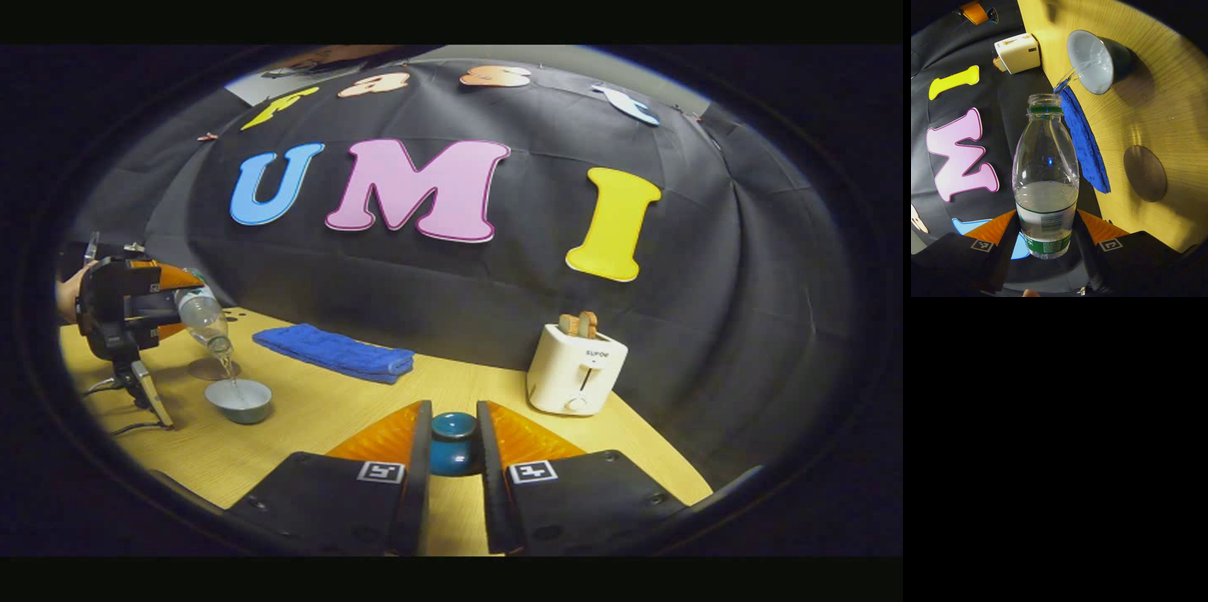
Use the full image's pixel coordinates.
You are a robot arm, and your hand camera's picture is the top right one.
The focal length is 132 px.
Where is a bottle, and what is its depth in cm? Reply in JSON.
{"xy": [1046, 173], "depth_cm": 9.6}
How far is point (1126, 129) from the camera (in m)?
0.139
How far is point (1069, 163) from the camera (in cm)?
10.1
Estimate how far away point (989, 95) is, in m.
0.441
